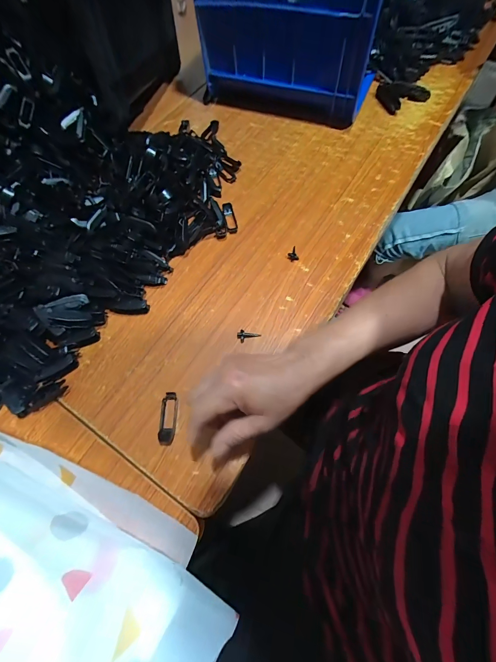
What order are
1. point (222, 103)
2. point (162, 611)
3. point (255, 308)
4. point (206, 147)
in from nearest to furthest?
point (162, 611) < point (255, 308) < point (206, 147) < point (222, 103)

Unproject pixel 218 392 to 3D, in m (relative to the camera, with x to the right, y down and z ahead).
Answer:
(-0.026, 0.054, 0.253)

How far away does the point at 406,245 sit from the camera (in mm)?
665

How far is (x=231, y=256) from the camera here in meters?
0.441

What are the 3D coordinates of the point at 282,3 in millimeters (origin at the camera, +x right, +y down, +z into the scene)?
(52, -493, 434)

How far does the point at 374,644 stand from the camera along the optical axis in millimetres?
285

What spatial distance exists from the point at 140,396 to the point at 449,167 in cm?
78.1

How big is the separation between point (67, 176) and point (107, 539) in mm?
528

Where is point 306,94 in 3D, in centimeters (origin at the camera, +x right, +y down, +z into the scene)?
(10.5, -42.5, 51.9)

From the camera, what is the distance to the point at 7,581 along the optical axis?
10.65 inches

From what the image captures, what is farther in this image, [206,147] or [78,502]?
[206,147]

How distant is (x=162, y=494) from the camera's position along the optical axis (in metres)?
0.312

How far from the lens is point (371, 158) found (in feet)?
1.648

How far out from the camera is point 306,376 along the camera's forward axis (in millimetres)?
272

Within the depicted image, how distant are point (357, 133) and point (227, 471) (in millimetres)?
607

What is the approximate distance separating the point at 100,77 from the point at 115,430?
519 mm

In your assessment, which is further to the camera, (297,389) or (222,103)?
(222,103)

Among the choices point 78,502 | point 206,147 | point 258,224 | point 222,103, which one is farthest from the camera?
point 222,103

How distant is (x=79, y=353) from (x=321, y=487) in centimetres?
35.9

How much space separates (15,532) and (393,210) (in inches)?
24.26

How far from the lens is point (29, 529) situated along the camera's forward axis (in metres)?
0.269

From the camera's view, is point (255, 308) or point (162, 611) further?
point (255, 308)

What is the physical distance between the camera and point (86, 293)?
0.378m
